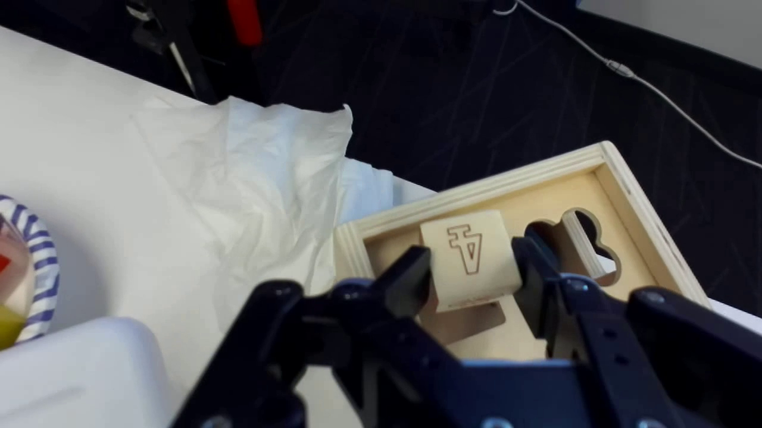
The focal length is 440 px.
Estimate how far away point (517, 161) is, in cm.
134.4
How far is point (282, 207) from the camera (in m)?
0.305
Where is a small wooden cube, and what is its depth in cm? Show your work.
Pixel: (461, 238)
Endpoints: (462, 214), (481, 304)
Size in pixels = sqrt((481 - 462)^2 + (304 - 214)^2) = 92 px
Real size: about 3.4 cm
Depth = focal length * real size / size in pixels = 440 * 3.4 / 92 = 16.3 cm
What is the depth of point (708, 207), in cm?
135.4
